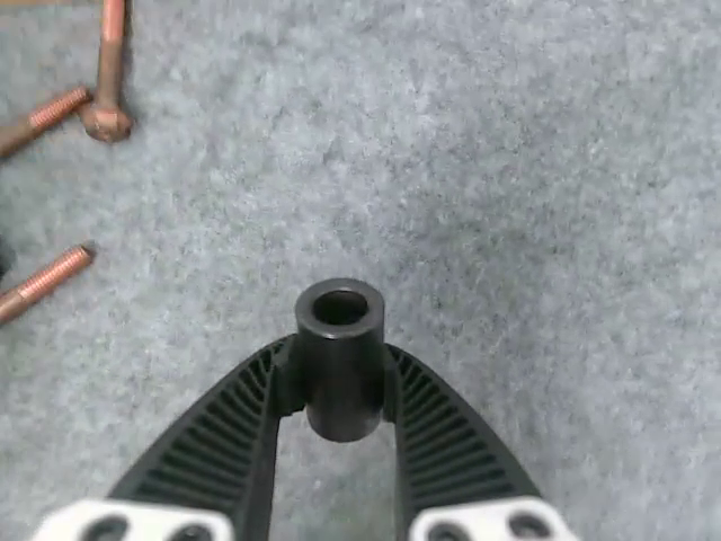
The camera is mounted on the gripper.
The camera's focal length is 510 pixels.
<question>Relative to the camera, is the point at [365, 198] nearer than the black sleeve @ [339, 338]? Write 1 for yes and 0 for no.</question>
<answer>0</answer>
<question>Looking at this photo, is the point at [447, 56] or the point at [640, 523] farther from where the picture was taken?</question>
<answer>point at [447, 56]</answer>
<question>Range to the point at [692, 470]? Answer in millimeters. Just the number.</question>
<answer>210</answer>
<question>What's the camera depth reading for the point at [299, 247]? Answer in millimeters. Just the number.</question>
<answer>224</answer>
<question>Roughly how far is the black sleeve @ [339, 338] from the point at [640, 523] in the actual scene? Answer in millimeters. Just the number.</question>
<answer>175</answer>
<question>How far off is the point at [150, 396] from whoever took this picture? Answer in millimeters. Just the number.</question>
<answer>211</answer>
